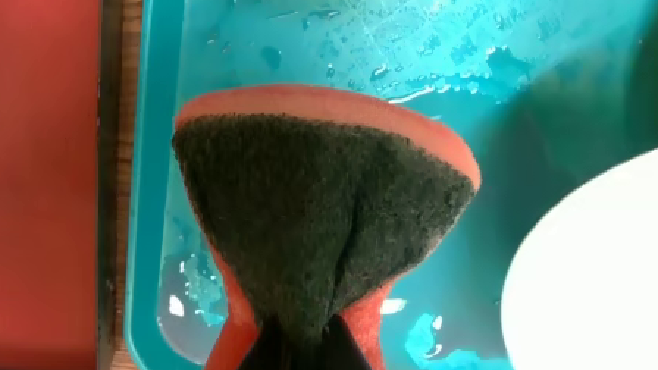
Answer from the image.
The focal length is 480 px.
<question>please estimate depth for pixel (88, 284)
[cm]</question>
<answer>Around 25 centimetres.</answer>
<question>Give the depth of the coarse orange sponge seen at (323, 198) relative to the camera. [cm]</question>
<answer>Around 8 centimetres.</answer>
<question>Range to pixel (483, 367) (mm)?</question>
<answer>Around 287 millimetres.</answer>
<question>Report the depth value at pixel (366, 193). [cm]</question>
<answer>Around 9 centimetres.</answer>
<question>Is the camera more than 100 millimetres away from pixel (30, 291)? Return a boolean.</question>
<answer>True</answer>
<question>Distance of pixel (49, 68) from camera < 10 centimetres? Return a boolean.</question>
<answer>False</answer>
